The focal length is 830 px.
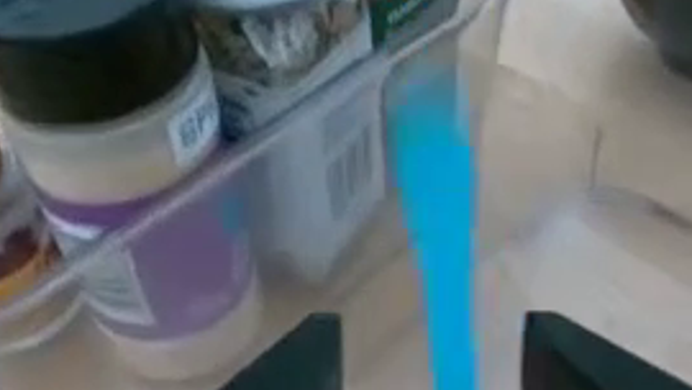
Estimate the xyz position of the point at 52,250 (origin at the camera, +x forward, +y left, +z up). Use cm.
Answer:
(23.4, 8.3, -1.6)

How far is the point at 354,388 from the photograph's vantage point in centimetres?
22.5

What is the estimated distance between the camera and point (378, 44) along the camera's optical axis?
0.230 meters

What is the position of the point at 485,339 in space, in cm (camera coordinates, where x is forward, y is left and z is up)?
(23.7, -4.0, -4.1)

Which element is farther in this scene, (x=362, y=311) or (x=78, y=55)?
(x=362, y=311)

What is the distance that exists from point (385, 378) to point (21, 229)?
106 millimetres

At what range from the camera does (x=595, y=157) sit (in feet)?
0.943

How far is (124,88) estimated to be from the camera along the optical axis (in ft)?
0.547

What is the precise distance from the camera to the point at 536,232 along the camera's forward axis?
0.264 meters

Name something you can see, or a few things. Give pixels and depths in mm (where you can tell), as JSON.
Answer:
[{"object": "white-lidded jar", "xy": [257, 21], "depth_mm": 189}, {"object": "thin blue strip", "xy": [429, 198]}]

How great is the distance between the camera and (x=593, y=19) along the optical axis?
346mm

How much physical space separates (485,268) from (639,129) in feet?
0.283

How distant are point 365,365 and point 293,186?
5.5 cm

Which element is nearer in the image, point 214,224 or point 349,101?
point 214,224

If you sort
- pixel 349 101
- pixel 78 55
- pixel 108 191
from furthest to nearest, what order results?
1. pixel 349 101
2. pixel 108 191
3. pixel 78 55

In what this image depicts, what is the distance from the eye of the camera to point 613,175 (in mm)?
280

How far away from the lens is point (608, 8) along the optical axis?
351mm
